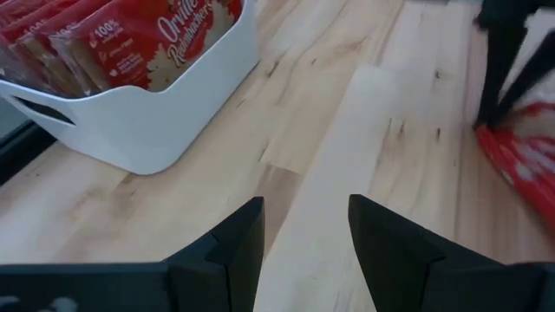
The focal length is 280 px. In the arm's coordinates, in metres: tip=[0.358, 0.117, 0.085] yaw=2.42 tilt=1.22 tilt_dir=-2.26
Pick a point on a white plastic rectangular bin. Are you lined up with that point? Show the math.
White plastic rectangular bin: at (132, 126)
Going straight down, the gripper lands at: (310, 280)
Error right in the picture: about -0.106 m
Error up in the picture: about 0.078 m
Picture right, in the arm's axes = (cos(yaw), sin(yaw)) = (cos(2.42), sin(2.42)) = (-0.751, 0.661)
Picture up, in the arm's axes = (-sin(yaw), cos(yaw)) = (-0.661, -0.751)
Move = error right * picture right + error up * picture up = -0.106 * (-0.751, 0.661) + 0.078 * (-0.661, -0.751) = (0.028, -0.129) m
Target = tip + move = (0.358, 0.117) + (0.028, -0.129) = (0.386, -0.012) m
Length of the move = sqrt(0.028^2 + (-0.129)^2) = 0.132 m
Lined up (within 0.02 m)? 0.132 >= 0.02, so no
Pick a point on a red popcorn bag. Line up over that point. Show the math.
Red popcorn bag: at (135, 44)
Going straight down, the gripper lands at: (310, 280)
Error right in the picture: about -0.097 m
Error up in the picture: about 0.108 m
Picture right, in the arm's axes = (cos(yaw), sin(yaw)) = (cos(2.42), sin(2.42)) = (-0.751, 0.661)
Picture up, in the arm's axes = (-sin(yaw), cos(yaw)) = (-0.661, -0.751)
Move = error right * picture right + error up * picture up = -0.097 * (-0.751, 0.661) + 0.108 * (-0.661, -0.751) = (0.001, -0.145) m
Target = tip + move = (0.358, 0.117) + (0.001, -0.145) = (0.359, -0.028) m
Length of the move = sqrt(0.001^2 + (-0.145)^2) = 0.145 m
Lined up to begin with (within 0.02 m)? 0.145 >= 0.02, so no
